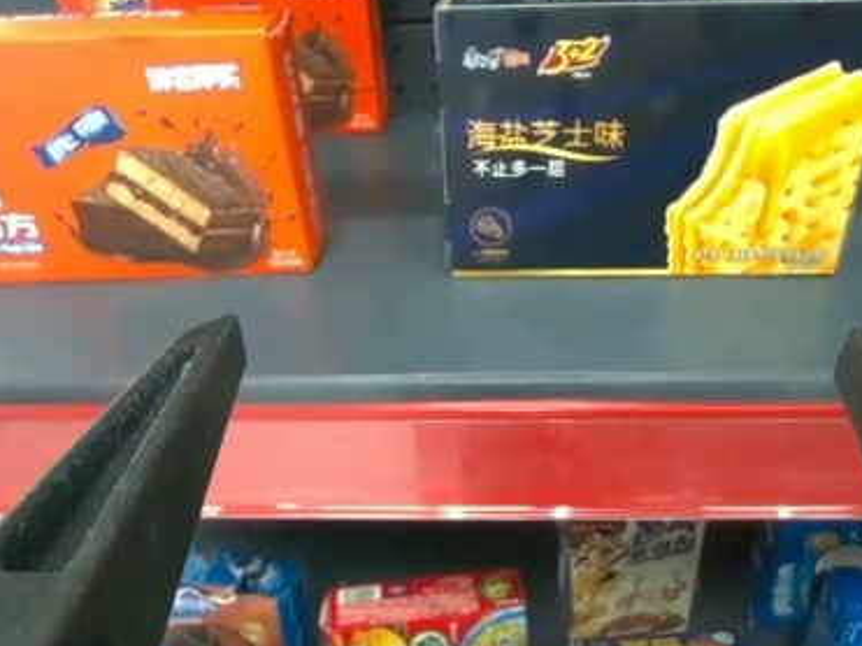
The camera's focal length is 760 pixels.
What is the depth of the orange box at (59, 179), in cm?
29.3
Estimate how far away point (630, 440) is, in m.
0.256
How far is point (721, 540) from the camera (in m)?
0.676
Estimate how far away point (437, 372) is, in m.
0.262
